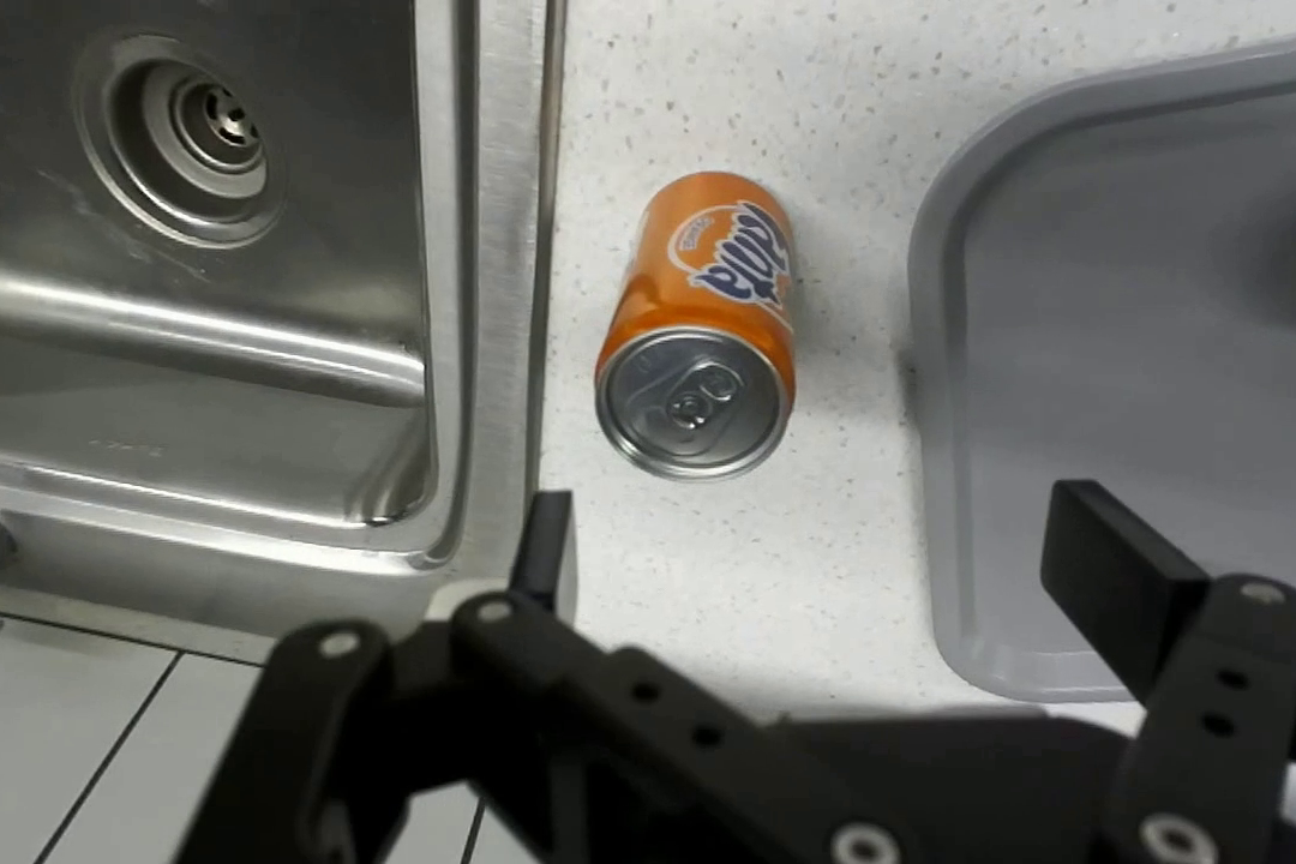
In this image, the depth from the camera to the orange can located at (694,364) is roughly 0.23 meters.
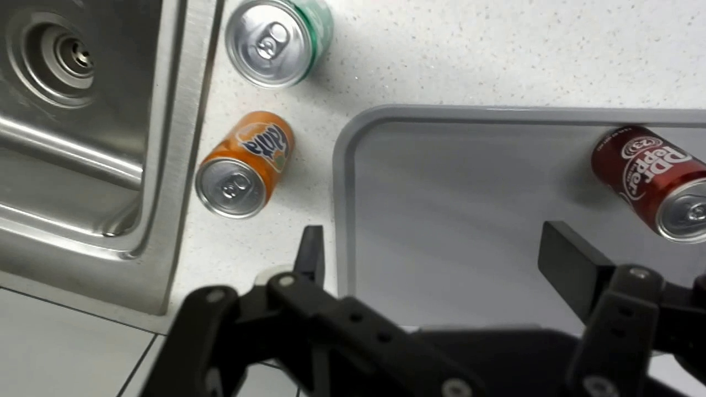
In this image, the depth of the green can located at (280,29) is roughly 0.24 meters.
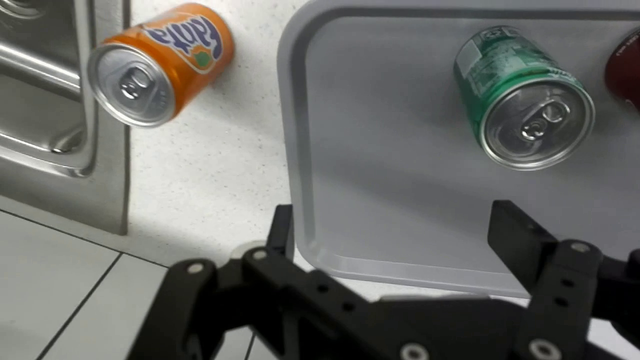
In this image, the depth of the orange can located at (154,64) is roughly 0.21 meters.
